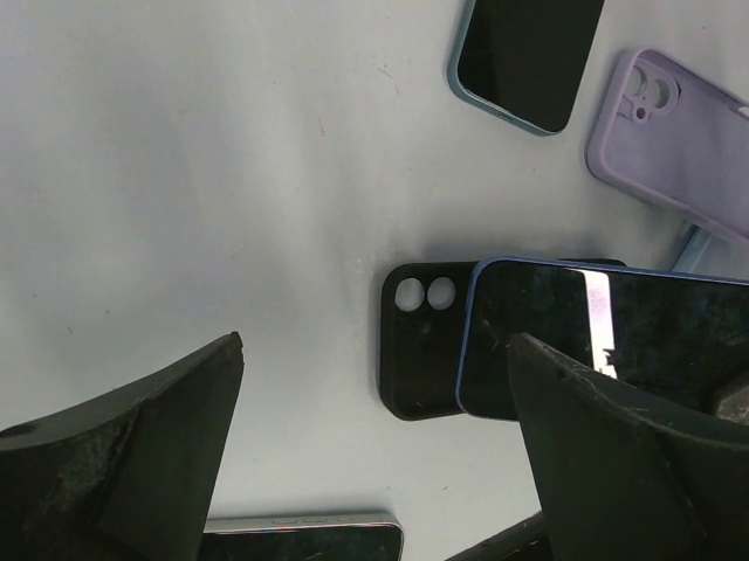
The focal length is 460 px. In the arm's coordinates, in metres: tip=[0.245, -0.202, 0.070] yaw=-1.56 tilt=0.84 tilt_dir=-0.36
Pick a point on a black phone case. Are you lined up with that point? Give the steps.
Black phone case: pixel (419, 339)
Spot straight below the gripper: (323, 309)
Gap right in the picture ≈ 0.047 m
Gap up in the picture ≈ -0.018 m
Picture right, in the arm's axes = (cos(yaw), sin(yaw)) = (cos(-1.56), sin(-1.56)) = (0.011, -1.000)
Picture up, in the arm's axes = (-sin(yaw), cos(yaw)) = (1.000, 0.011)
Move = gap right × picture right + gap up × picture up = 0.047 × (0.011, -1.000) + (-0.018) × (1.000, 0.011) = (-0.017, -0.047) m
Target = tip + move = (0.245, -0.202) + (-0.017, -0.047) = (0.228, -0.249) m
Distance to move = √((-0.017)² + (-0.047)²) = 0.050 m
Lined up (within 0.02 m)? 0.050 ≥ 0.02, so no
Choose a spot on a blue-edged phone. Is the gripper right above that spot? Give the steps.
Blue-edged phone: pixel (519, 59)
Spot straight below the gripper: (323, 309)
Gap right in the picture ≈ 0.098 m
Gap up in the picture ≈ 0.117 m
Picture right, in the arm's axes = (cos(yaw), sin(yaw)) = (cos(-1.56), sin(-1.56)) = (0.011, -1.000)
Picture up, in the arm's axes = (-sin(yaw), cos(yaw)) = (1.000, 0.011)
Move = gap right × picture right + gap up × picture up = 0.098 × (0.011, -1.000) + 0.117 × (1.000, 0.011) = (0.118, -0.097) m
Target = tip + move = (0.245, -0.202) + (0.118, -0.097) = (0.363, -0.299) m
Distance to move = √(0.118² + (-0.097)²) = 0.153 m
Lined up (within 0.02 m)? 0.153 ≥ 0.02, so no
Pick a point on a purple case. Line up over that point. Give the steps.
Purple case: pixel (670, 140)
Spot straight below the gripper: (323, 309)
Gap right in the picture ≈ 0.207 m
Gap up in the picture ≈ 0.086 m
Picture right, in the arm's axes = (cos(yaw), sin(yaw)) = (cos(-1.56), sin(-1.56)) = (0.011, -1.000)
Picture up, in the arm's axes = (-sin(yaw), cos(yaw)) = (1.000, 0.011)
Move = gap right × picture right + gap up × picture up = 0.207 × (0.011, -1.000) + 0.086 × (1.000, 0.011) = (0.088, -0.206) m
Target = tip + move = (0.245, -0.202) + (0.088, -0.206) = (0.333, -0.408) m
Distance to move = √(0.088² + (-0.206)²) = 0.224 m
Already lined up (within 0.02 m)? 0.224 ≥ 0.02, so no
